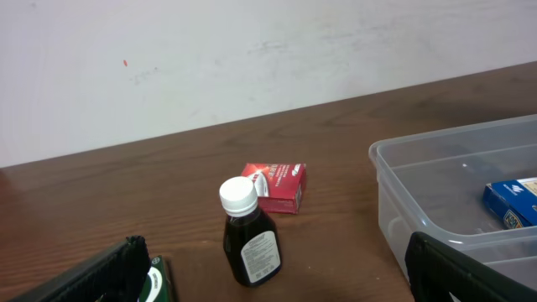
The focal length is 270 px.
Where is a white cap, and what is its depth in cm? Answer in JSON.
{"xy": [237, 190], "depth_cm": 22.1}
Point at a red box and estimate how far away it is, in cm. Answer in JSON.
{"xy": [278, 179], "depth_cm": 35.0}
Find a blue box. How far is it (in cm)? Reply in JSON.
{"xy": [509, 196], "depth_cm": 26.6}
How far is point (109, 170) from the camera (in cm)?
51.3
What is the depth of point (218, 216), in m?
0.36
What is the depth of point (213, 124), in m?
0.61
